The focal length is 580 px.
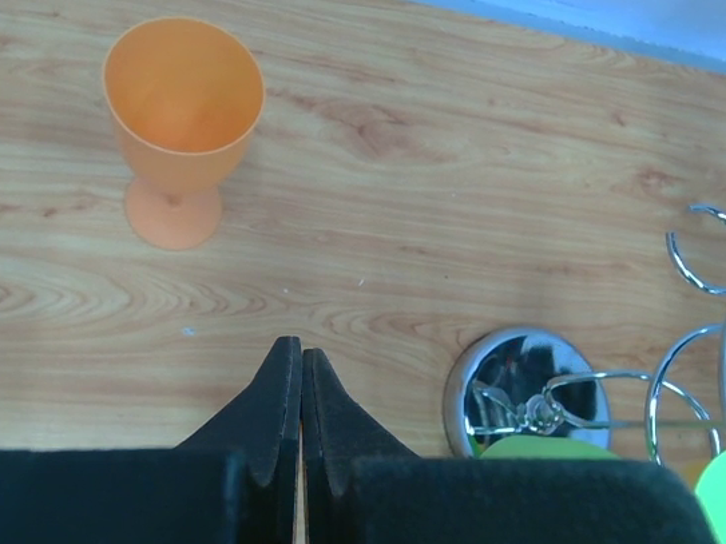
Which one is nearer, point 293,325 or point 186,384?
point 186,384

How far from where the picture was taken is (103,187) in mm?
425

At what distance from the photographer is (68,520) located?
3.0 cm

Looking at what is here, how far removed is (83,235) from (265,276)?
14.0 cm

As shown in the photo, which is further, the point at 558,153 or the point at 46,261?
the point at 558,153

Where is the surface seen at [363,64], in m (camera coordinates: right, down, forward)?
(-0.002, -0.190, 0.538)

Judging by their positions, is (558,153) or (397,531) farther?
(558,153)

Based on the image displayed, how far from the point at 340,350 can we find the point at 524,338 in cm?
15.6

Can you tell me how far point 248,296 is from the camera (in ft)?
1.448

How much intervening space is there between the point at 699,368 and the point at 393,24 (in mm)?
436

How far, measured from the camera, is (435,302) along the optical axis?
496mm

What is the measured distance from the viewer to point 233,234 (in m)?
0.451

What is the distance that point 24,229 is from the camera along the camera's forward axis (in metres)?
0.397

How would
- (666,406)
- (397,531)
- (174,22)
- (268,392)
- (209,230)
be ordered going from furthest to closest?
1. (666,406)
2. (209,230)
3. (174,22)
4. (268,392)
5. (397,531)

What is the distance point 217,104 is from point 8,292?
20.1cm

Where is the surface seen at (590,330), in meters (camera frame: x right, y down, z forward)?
(0.203, 0.053, 0.541)

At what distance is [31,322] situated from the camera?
38.2 centimetres

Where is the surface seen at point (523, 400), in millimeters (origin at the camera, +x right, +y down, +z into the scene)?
(127, 103, 476)

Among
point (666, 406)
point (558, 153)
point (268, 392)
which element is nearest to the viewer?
point (268, 392)

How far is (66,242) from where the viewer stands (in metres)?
0.405

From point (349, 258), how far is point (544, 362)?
0.600 ft

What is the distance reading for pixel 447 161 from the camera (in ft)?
1.772

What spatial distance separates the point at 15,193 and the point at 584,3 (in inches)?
23.11
